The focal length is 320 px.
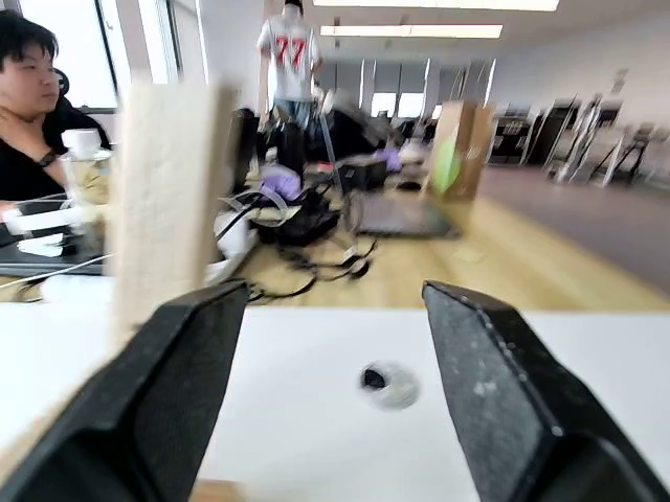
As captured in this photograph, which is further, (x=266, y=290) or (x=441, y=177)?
(x=441, y=177)

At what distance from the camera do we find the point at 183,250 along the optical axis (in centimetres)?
13.6

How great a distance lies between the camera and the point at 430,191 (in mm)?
1117

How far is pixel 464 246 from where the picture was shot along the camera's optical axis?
0.652m

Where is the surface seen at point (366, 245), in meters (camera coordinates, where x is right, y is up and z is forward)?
(0.066, 0.049, 0.642)

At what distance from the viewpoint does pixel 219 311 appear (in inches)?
3.17

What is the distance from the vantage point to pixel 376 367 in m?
0.317

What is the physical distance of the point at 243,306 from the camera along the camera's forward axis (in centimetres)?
10.2

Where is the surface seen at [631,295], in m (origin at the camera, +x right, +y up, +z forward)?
(0.446, -0.039, 0.474)

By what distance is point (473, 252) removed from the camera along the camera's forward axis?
62.4 centimetres

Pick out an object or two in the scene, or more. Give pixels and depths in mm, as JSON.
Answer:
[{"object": "leg", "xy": [168, 199], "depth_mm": 132}]

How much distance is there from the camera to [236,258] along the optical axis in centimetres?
51.0

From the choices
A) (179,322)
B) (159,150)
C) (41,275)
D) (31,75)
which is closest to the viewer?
(179,322)

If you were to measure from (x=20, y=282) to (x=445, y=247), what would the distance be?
71.6 cm

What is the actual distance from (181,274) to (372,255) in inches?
19.10

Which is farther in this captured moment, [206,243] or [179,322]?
[206,243]

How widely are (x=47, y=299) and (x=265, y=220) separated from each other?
1.172 ft

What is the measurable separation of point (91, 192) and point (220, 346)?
526 mm
